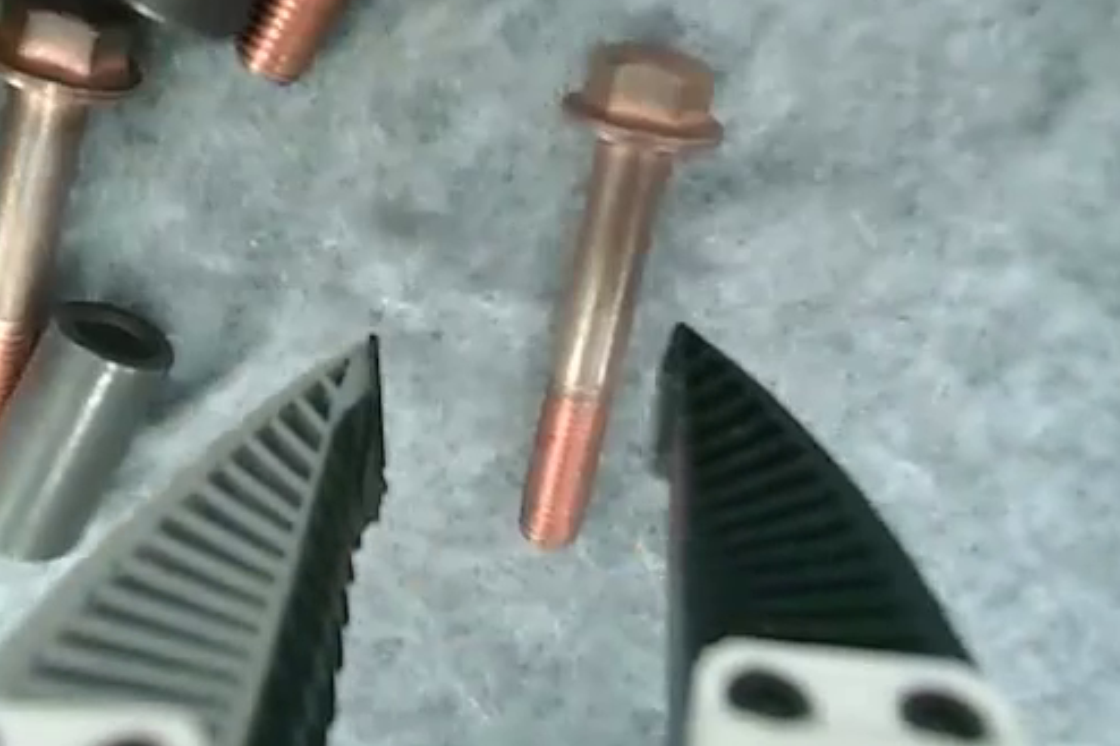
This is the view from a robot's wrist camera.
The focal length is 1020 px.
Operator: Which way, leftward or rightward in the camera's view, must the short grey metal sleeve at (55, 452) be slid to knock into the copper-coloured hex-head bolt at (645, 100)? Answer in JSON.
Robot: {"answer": "rightward"}
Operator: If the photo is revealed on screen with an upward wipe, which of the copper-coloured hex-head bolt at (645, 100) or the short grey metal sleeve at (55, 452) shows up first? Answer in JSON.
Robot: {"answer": "the short grey metal sleeve"}
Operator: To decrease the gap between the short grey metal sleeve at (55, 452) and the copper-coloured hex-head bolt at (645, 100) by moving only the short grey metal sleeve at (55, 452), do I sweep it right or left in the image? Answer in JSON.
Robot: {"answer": "right"}
